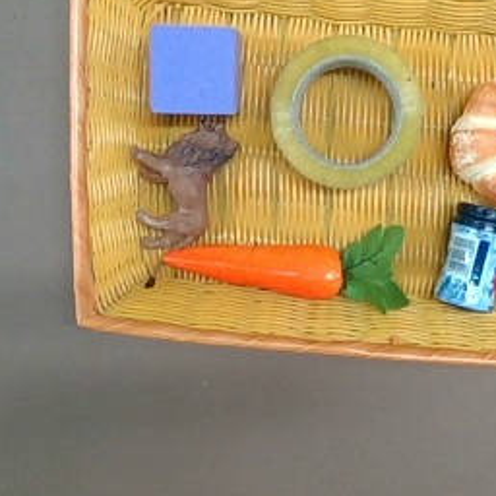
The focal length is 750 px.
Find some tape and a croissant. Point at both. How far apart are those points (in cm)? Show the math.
Tape: at (336, 53), depth ≈ 54.4 cm
Croissant: at (491, 136), depth ≈ 55.3 cm
Offset in the image plane ≈ 12.8 cm
Depth offset = 55.3 − 54.4 = 0.9 cm
Total distance = √(offset in the image plane² + depth offset²) = √(12.8² + 0.9²) = 12.8 cm
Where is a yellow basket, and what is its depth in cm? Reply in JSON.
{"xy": [469, 24], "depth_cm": 57.6}
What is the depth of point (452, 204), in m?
0.605
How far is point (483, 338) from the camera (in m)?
0.577
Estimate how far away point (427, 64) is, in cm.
59.2
